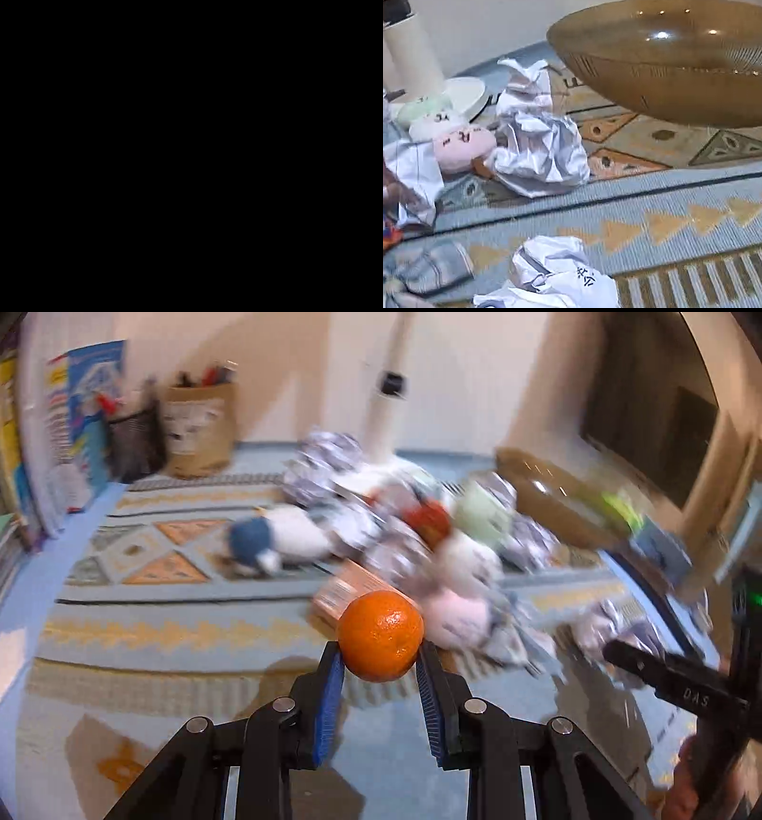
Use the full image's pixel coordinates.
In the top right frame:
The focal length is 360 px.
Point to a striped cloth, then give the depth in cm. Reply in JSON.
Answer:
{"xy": [412, 297], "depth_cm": 15.9}

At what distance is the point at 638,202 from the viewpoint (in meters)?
0.22

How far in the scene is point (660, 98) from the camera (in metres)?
0.23

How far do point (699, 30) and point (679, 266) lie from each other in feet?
1.02

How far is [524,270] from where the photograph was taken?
0.391ft

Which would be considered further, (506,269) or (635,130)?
(635,130)

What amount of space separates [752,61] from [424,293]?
1.226ft

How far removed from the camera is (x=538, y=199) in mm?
233

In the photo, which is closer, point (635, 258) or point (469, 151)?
point (635, 258)

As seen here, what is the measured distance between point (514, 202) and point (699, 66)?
0.827 ft

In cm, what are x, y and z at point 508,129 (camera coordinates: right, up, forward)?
(-4.0, 1.6, 22.9)

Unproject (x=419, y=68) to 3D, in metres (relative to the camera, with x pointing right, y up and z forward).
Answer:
(-0.163, 0.103, 0.371)

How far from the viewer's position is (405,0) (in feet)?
1.13

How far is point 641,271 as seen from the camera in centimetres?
17.4

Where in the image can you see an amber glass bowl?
(695,65)

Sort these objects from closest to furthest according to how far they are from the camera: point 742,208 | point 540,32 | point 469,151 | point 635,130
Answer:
point 742,208 → point 469,151 → point 635,130 → point 540,32

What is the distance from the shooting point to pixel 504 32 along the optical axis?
1.449 ft

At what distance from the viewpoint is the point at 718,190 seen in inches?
8.55

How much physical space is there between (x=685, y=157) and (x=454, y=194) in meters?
0.17
